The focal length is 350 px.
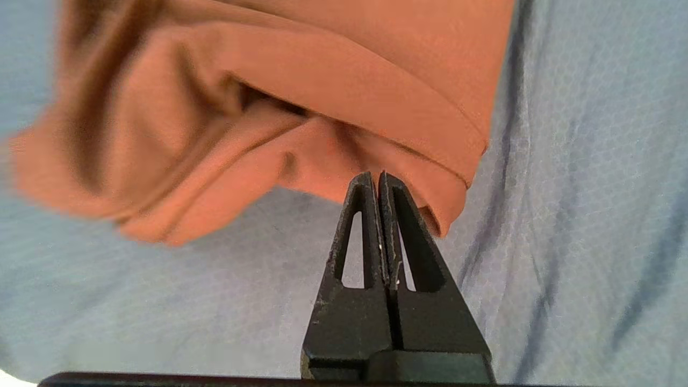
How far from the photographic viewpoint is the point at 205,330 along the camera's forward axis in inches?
9.62

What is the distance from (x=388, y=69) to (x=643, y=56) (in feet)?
0.609

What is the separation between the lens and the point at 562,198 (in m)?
0.229

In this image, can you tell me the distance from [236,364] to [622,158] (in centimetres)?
30.0

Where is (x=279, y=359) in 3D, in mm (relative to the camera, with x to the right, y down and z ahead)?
(-47, 117, 242)

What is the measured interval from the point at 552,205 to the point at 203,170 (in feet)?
0.724

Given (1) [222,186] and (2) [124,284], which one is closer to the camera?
(1) [222,186]

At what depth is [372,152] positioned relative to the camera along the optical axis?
18.4 cm

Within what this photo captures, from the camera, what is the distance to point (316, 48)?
17.3cm

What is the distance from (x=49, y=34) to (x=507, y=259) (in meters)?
0.357

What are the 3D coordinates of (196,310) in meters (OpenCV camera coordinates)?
(-0.107, 0.083, 0.243)

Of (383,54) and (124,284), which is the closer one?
(383,54)

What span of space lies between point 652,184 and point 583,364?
0.418 ft

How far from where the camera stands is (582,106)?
22.9 centimetres

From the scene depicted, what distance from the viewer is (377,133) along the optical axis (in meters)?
0.177

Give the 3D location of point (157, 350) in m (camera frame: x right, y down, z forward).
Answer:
(-0.138, 0.115, 0.249)

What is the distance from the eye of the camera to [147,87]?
180 mm

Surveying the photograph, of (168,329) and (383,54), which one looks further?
(168,329)

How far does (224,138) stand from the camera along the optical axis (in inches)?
7.35

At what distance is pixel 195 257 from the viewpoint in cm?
24.3

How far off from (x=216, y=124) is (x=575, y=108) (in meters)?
0.231
